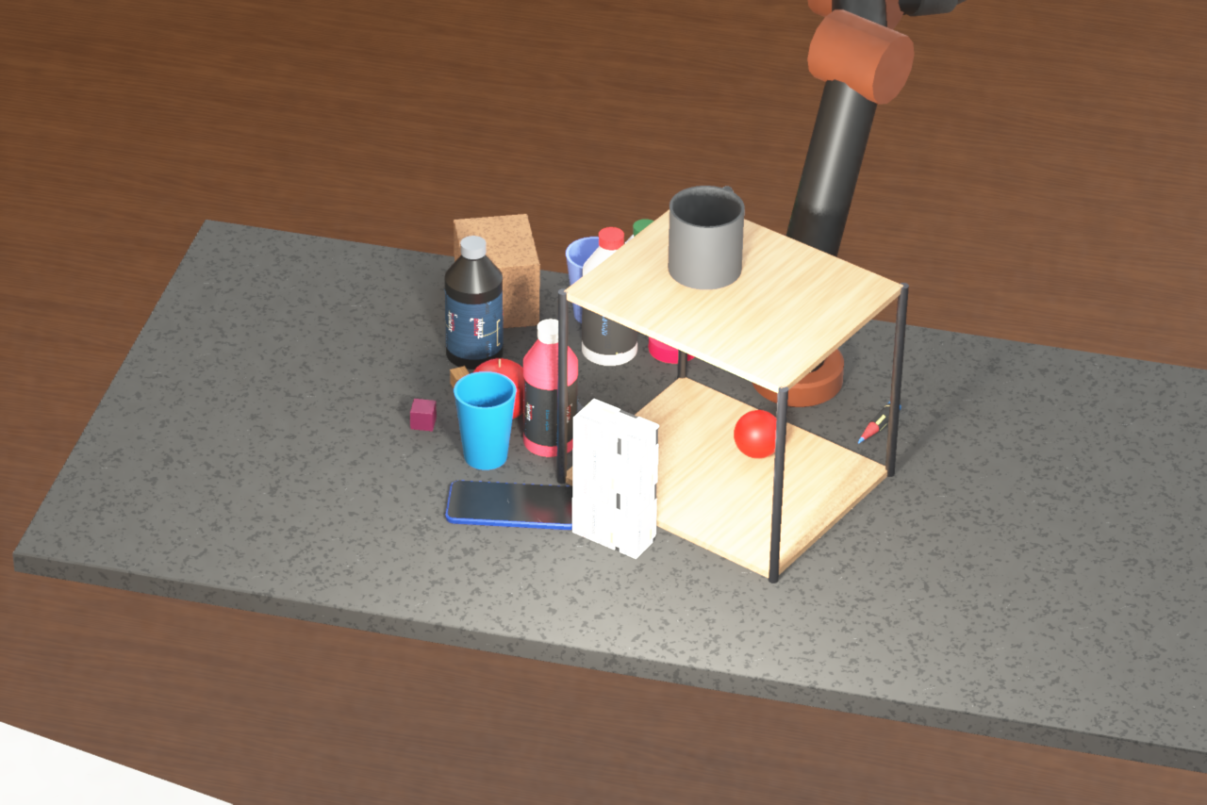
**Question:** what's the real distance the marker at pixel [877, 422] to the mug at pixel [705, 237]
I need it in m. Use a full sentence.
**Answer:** Between the marker at pixel [877, 422] and the mug at pixel [705, 237], the distance is 0.40 meters.

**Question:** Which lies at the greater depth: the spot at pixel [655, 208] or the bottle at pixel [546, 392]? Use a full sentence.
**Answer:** Ranking the spot at pixel [655, 208] and the bottle at pixel [546, 392] by depth, the farther comes out as the spot at pixel [655, 208].

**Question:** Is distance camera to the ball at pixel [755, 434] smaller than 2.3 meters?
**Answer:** no

